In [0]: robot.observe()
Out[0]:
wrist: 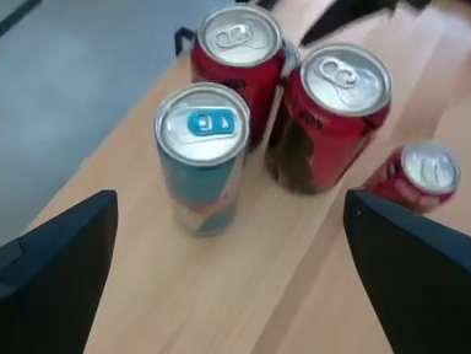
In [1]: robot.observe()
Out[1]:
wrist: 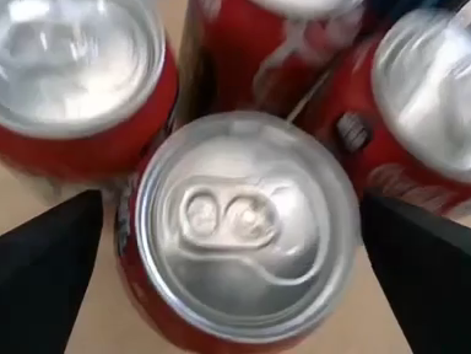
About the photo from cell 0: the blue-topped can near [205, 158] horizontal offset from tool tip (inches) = 0.1 to the left
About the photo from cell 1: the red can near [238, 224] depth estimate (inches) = 3.6
